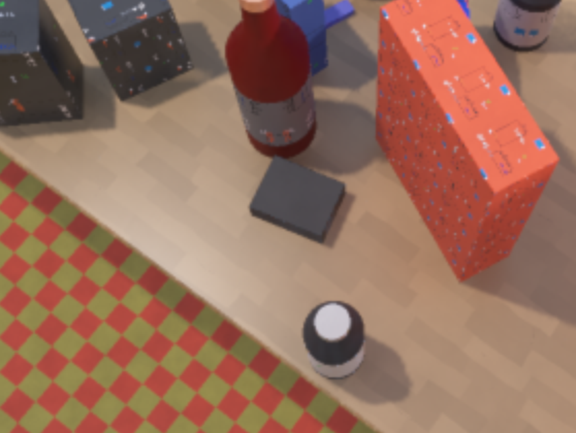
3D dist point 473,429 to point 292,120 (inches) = 13.8
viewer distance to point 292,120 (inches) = 38.9
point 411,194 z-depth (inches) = 41.0
